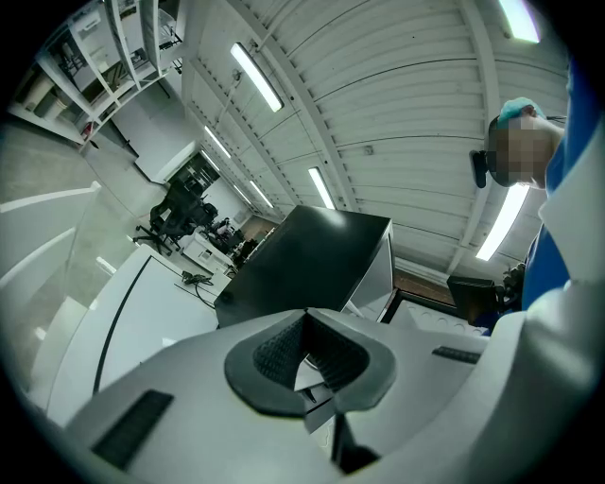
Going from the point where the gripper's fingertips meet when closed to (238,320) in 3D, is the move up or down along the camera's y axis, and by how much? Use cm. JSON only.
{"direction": "down", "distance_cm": 15.0}

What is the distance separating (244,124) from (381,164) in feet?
10.11

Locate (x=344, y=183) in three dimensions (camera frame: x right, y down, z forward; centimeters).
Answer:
(70.0, -97.5, 232.5)

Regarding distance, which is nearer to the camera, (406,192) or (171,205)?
(171,205)

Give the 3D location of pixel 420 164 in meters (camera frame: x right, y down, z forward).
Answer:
(1.412, -0.929, 1.334)

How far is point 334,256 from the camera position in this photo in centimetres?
29.9

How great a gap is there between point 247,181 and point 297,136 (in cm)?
278.4

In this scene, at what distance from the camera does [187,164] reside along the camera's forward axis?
12.333ft

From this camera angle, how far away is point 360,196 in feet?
8.15

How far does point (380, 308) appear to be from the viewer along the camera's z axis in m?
0.50

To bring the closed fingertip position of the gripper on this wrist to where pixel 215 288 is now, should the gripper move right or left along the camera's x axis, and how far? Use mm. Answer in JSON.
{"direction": "left", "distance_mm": 386}

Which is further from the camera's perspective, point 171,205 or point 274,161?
point 274,161

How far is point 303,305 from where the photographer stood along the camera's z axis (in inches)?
10.24

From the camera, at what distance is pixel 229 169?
426.2cm

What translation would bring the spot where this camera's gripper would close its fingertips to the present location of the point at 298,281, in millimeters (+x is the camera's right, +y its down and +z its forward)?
(-20, 36, 195)

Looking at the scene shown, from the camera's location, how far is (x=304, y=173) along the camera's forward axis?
9.856 ft

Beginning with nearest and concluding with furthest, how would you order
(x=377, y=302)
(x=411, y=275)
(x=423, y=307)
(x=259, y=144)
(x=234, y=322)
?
(x=234, y=322)
(x=423, y=307)
(x=377, y=302)
(x=411, y=275)
(x=259, y=144)

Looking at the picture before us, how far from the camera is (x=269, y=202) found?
4.65 meters

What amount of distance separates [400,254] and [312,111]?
3.29 m

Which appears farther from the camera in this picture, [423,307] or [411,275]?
[411,275]

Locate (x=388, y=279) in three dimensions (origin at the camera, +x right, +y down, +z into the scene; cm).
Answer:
(30.0, 14.0, 45.9)

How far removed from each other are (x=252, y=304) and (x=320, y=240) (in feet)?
0.76

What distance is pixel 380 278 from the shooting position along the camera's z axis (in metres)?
0.48

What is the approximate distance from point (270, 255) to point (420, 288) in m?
3.19

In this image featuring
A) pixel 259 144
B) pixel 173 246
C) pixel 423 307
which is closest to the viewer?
pixel 423 307

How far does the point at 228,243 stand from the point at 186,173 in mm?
2971

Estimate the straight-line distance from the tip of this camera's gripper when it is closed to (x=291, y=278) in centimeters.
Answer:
21.4
